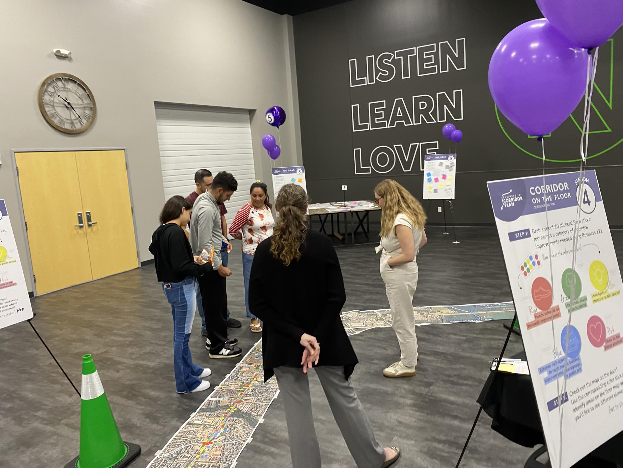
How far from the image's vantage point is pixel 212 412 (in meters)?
2.97

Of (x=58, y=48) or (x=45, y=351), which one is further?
(x=58, y=48)

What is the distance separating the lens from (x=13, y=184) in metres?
6.04

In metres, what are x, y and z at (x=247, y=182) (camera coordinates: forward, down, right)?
(10.70, -1.19, -1.50)

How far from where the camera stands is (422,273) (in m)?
6.10

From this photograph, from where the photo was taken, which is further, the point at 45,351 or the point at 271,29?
the point at 271,29

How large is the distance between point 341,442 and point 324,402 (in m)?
0.46

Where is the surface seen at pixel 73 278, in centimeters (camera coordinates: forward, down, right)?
(678, 66, -352)

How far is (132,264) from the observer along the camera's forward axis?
7.70 m

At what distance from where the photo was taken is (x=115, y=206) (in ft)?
24.2

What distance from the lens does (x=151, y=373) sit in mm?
3623

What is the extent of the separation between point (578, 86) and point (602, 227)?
0.60 meters

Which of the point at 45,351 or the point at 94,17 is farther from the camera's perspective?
the point at 94,17

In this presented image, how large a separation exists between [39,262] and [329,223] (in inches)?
245

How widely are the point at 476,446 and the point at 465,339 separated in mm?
1493

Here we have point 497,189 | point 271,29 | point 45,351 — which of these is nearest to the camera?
point 497,189

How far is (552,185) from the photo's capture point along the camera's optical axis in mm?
1718

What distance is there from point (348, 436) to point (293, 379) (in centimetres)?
41

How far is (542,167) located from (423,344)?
245 inches

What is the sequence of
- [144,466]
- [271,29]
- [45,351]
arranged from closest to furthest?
[144,466] < [45,351] < [271,29]

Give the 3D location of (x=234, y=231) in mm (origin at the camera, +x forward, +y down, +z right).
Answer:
(4160, -19, -700)

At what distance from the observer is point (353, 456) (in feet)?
7.11

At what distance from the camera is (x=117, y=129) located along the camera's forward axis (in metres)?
7.42
